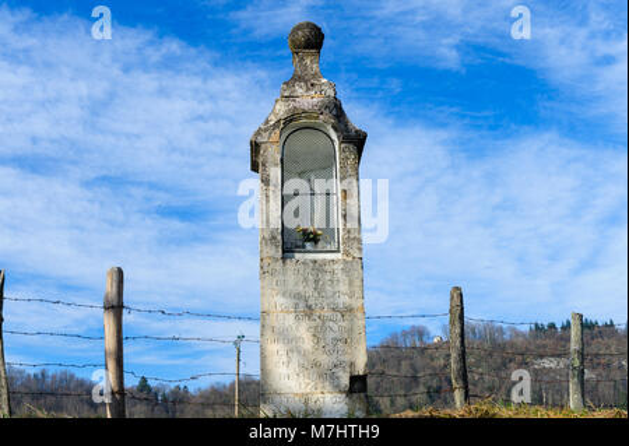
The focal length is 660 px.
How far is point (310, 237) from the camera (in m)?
7.719
